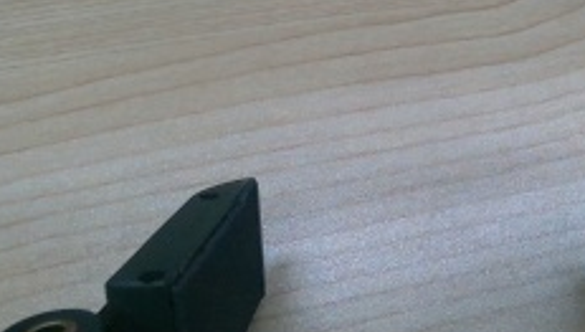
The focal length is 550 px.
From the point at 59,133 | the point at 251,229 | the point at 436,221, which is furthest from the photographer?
the point at 59,133

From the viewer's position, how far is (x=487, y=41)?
132mm

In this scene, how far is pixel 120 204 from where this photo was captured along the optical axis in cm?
12.3

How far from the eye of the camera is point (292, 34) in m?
0.142

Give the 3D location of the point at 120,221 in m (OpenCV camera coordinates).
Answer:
(-0.035, 0.012, 0.121)

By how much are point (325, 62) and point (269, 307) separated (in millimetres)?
61

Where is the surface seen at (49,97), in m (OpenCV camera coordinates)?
(-0.056, -0.016, 0.141)

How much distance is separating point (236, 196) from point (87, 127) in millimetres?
64

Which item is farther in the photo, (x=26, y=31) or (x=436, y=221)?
(x=26, y=31)

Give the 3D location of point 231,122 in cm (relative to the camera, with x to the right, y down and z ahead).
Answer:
(-1.3, -1.0, 13.0)

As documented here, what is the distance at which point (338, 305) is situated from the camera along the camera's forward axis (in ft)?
0.343

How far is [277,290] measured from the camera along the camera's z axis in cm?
10.8

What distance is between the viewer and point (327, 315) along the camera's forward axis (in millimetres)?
104

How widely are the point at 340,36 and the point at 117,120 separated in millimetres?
56

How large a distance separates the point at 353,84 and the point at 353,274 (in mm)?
47

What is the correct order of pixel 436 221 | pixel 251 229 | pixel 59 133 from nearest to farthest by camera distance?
pixel 251 229 → pixel 436 221 → pixel 59 133

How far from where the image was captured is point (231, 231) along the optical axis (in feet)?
0.259

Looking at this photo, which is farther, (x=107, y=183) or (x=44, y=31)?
(x=44, y=31)

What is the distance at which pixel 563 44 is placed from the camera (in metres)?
0.129

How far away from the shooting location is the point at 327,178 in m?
0.119

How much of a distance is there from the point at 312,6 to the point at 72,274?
0.085 m

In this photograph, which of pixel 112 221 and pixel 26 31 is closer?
pixel 112 221

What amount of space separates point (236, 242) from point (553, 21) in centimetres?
10.3
